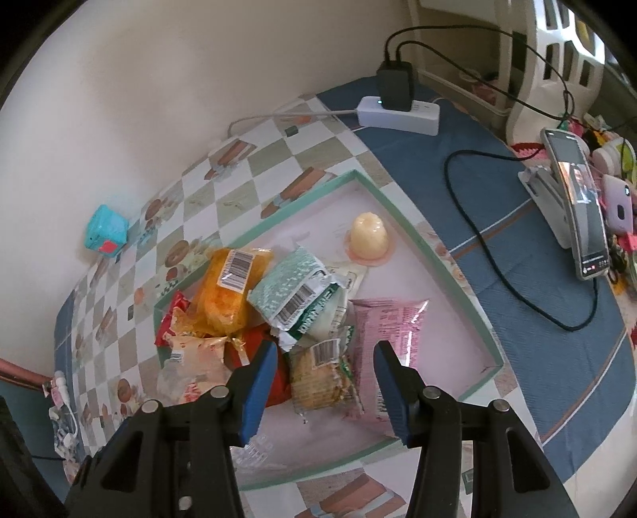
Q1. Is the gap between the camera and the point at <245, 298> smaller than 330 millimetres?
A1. yes

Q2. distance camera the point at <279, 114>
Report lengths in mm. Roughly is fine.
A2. 333 millimetres

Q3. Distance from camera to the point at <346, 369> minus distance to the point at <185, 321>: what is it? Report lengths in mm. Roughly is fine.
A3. -60 millimetres

